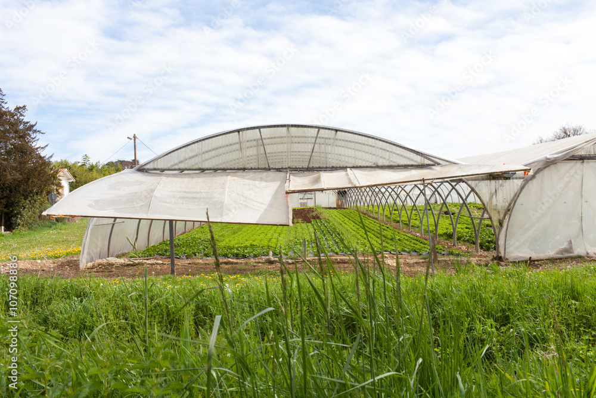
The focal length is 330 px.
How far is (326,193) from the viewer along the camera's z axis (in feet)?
124

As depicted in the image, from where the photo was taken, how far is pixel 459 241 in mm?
13250

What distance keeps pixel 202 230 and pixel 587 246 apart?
1599 centimetres

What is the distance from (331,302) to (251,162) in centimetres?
894

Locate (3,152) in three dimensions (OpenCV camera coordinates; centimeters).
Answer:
(-1868, -295, 2080)

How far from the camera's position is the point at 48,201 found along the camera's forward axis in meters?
24.6

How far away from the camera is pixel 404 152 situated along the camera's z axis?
1008 centimetres

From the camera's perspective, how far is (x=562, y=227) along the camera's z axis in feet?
31.1

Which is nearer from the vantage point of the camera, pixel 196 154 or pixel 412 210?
pixel 196 154

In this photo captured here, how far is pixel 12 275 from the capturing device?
12.6 feet

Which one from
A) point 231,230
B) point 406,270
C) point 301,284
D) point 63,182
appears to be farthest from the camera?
point 63,182

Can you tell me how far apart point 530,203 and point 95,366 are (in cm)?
1079

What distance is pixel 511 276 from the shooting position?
4.99 m

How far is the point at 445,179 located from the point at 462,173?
0.62 meters

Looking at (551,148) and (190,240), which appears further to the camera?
(190,240)

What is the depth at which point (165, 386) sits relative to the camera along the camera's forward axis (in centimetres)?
125

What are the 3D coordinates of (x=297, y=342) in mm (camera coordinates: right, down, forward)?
(-2, 728, 1663)

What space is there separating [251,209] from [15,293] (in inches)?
193

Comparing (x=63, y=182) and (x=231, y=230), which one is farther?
(x=63, y=182)

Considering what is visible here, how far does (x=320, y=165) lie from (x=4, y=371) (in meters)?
9.39

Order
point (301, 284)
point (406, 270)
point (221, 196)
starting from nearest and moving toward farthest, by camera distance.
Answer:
point (301, 284) < point (406, 270) < point (221, 196)

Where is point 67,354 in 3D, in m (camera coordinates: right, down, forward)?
(-1.14, 0.77, 1.63)

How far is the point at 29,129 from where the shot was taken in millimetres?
22875
